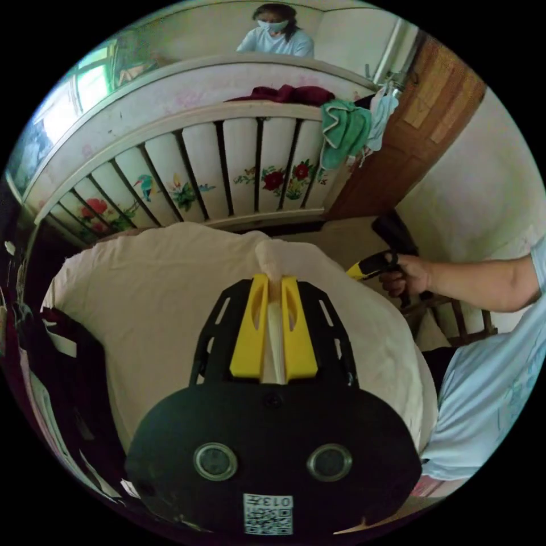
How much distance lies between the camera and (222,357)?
6.5cm

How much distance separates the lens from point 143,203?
485 mm

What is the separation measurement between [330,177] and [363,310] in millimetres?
635

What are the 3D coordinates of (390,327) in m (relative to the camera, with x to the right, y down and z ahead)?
(0.172, 0.074, 0.197)

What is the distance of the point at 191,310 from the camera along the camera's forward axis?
18.5cm

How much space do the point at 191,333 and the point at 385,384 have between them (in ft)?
0.918

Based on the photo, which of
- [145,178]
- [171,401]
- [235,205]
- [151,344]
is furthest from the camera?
[235,205]

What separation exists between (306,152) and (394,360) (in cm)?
63.1

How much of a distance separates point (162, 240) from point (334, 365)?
265 mm

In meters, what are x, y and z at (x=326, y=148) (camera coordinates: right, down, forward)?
(0.170, -0.435, 0.418)

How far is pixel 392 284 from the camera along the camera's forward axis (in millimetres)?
253

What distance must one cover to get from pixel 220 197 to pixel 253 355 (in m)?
0.669

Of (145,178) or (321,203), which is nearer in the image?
(145,178)

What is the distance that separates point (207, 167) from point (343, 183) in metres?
0.678

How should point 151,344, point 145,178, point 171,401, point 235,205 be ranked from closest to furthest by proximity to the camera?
point 171,401
point 151,344
point 145,178
point 235,205

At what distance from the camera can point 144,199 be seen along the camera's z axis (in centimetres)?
45.2

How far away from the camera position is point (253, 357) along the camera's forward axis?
0.217ft

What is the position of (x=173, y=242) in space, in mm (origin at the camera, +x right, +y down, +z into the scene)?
(-152, -53, 209)

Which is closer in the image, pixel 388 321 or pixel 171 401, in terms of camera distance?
pixel 171 401

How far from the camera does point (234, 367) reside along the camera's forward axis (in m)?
0.062

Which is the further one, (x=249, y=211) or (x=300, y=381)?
(x=249, y=211)

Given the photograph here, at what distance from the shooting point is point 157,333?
0.170 meters

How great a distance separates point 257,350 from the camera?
0.069m
